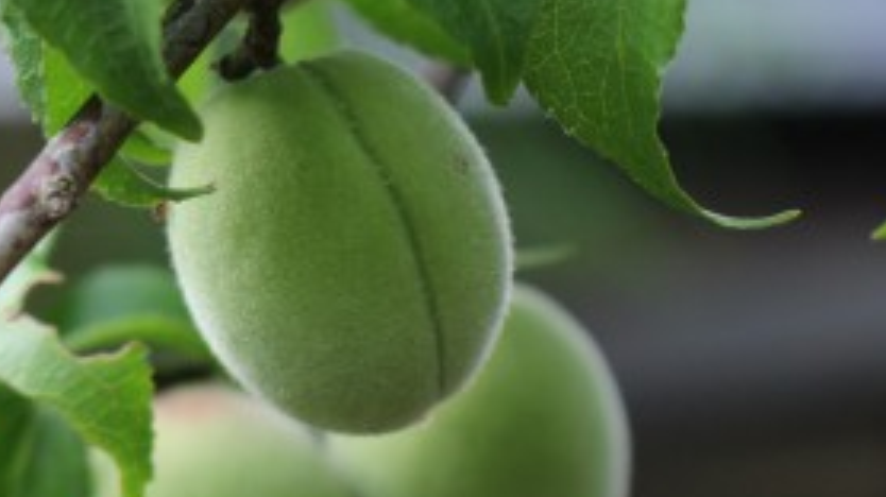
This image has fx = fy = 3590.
Query: Quick check: width of the fuzzy green fruit at column 342, row 240? Answer in cm.
Result: 3.3 centimetres
Query: The fuzzy green fruit at column 342, row 240 is how far from the camera? Answer in cm.
Result: 35.9 centimetres
